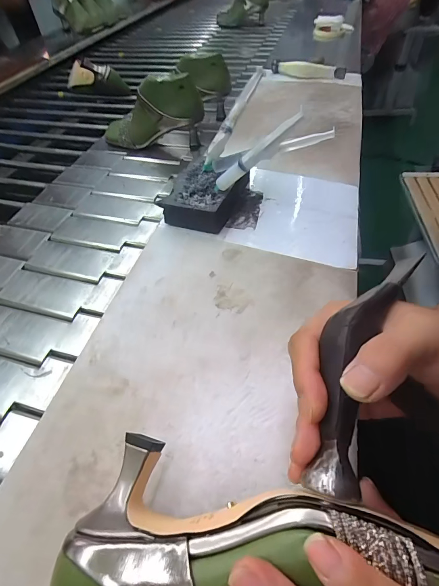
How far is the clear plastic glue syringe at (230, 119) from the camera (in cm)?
43.4
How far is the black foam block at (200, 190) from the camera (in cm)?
43.3
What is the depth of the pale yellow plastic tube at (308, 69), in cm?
73.1
